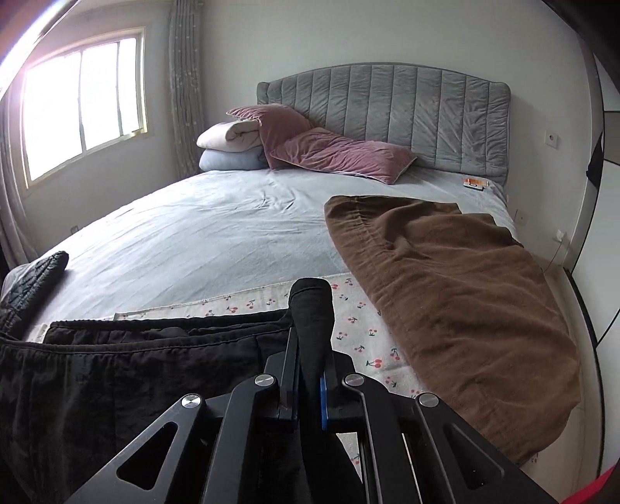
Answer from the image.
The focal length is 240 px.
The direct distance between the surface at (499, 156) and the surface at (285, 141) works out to 1.148 meters.
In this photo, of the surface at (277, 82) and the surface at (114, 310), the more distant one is the surface at (277, 82).
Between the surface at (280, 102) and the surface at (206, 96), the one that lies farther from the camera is the surface at (206, 96).
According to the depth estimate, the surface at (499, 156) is 0.806 meters from the camera.
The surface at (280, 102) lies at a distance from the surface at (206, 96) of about 1.136 meters.
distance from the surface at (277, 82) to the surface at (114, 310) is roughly 1.793 meters
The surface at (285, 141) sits 1.173 meters from the camera.
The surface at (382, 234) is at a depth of 0.391 meters.
